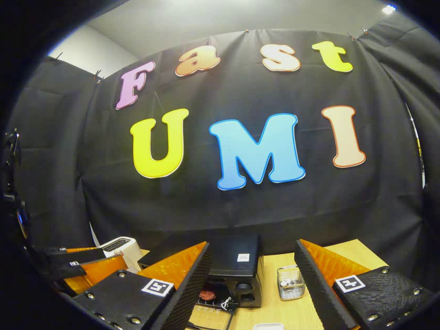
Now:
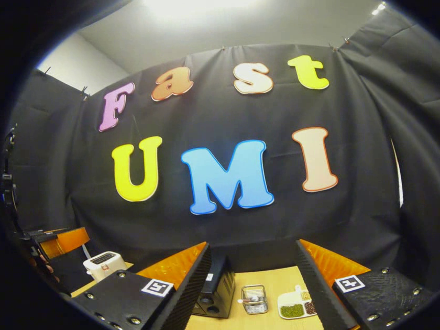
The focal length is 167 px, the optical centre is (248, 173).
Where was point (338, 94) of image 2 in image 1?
[362, 77]
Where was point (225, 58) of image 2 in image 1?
[250, 39]
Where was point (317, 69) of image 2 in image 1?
[340, 54]
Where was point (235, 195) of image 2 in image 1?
[267, 169]
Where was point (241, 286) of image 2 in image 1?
[275, 268]
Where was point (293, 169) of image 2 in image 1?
[323, 144]
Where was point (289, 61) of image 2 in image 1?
[313, 45]
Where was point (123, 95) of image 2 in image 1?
[142, 73]
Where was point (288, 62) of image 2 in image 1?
[313, 46]
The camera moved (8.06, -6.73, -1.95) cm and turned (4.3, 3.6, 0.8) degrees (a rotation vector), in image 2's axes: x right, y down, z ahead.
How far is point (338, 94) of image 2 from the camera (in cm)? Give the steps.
Same point in image 1: (362, 77)
Lens distortion: too large to triangulate
Depth by eye ≈ 66.0 cm
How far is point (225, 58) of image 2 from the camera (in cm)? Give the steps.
Same point in image 1: (250, 39)
Lens distortion: too large to triangulate
Depth by eye ≈ 71.1 cm
